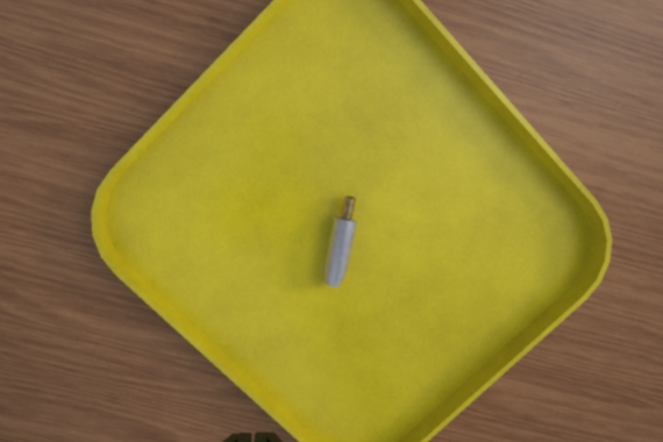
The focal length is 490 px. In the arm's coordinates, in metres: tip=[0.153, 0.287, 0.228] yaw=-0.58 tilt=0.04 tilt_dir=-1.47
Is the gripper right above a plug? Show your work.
Plug: pixel (340, 244)
Going straight down, the gripper lands at: (265, 281)
Error right in the image ≈ 0.035 m
Error up in the image ≈ 0.019 m
Image right, in the arm's axes = (cos(yaw), sin(yaw)) = (cos(-0.58), sin(-0.58)) = (0.836, -0.548)
Image up, in the arm's axes = (-sin(yaw), cos(yaw)) = (0.548, 0.836)
Move = error right · image right + error up · image up = 0.035 · (0.836, -0.548) + 0.019 · (0.548, 0.836) = (0.040, -0.003) m
Target = tip + move = (0.153, 0.287) + (0.040, -0.003) = (0.193, 0.284) m
Distance to move = √(0.040² + (-0.003)²) = 0.040 m
Lined up (within 0.02 m)? 0.040 ≥ 0.02, so no
